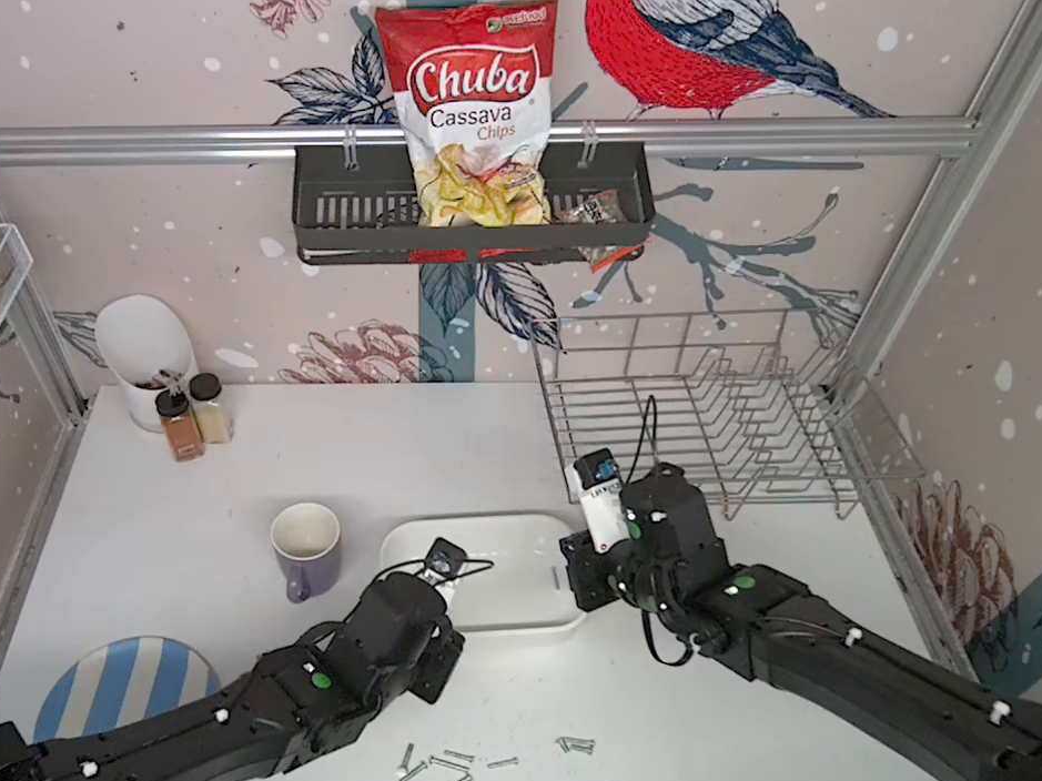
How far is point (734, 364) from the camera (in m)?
1.188
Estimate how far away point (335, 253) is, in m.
0.922
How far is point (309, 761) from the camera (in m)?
0.610
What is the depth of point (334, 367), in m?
1.250
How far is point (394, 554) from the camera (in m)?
0.999
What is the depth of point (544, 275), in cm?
114.9
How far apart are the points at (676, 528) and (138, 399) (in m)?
0.779
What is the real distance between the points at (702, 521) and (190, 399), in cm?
72.3
